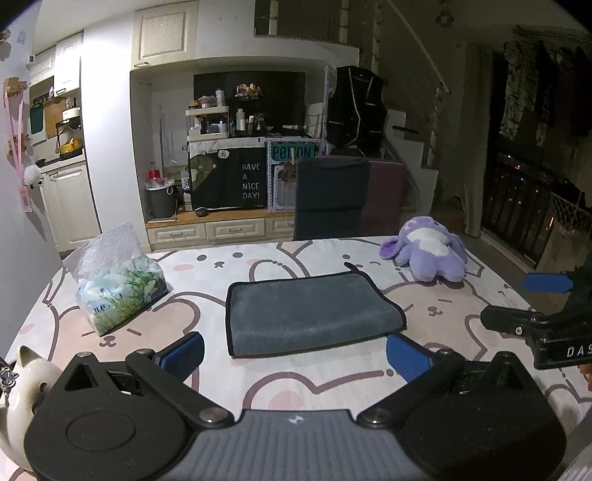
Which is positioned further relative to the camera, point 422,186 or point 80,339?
point 422,186

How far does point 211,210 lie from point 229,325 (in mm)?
1908

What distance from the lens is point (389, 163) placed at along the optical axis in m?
1.876

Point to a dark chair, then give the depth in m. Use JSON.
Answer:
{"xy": [331, 198], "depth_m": 1.317}

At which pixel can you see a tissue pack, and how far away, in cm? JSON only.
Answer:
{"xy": [118, 292], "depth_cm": 41.1}

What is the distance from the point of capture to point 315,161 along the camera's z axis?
1206mm

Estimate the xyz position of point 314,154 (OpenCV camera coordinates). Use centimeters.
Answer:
(15.4, -90.2, 201.7)

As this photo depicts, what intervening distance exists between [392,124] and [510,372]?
2.328 metres

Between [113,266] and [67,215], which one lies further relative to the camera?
[67,215]

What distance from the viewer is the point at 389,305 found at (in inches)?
18.74

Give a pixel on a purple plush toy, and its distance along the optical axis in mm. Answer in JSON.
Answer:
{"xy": [429, 252], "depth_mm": 576}

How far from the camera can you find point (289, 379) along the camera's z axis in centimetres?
37.1

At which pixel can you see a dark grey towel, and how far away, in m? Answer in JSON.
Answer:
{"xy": [311, 313], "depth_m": 0.478}

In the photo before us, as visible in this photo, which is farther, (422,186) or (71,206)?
(422,186)

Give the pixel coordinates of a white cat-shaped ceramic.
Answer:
(26,392)

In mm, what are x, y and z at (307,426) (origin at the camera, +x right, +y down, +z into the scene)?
(3, 36, 57)

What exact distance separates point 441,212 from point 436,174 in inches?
19.98

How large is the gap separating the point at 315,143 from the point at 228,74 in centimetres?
97.3

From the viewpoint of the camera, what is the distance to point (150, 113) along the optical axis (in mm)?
1845

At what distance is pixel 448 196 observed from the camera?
9.337 ft

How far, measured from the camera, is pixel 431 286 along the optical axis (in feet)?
1.873

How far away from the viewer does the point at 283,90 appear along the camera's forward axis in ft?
6.644

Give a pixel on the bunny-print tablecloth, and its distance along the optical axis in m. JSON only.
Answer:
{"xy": [296, 381], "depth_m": 0.369}
